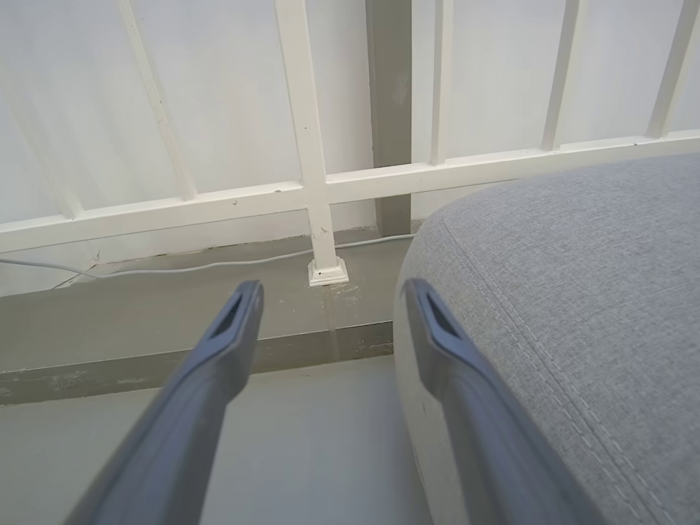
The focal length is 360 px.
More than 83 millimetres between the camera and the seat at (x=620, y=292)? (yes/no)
Yes
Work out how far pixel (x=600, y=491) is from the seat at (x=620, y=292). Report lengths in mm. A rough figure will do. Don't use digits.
Ninety-one millimetres
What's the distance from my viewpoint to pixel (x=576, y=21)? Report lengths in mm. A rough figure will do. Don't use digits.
Four hundred ninety-five millimetres
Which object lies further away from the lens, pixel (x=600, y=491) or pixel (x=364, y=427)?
Pixel (x=364, y=427)
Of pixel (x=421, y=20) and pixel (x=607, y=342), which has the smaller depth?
Pixel (x=607, y=342)
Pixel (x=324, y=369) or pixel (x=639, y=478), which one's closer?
Pixel (x=639, y=478)
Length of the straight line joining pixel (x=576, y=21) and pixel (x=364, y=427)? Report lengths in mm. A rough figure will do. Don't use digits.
Six hundred twenty-four millimetres
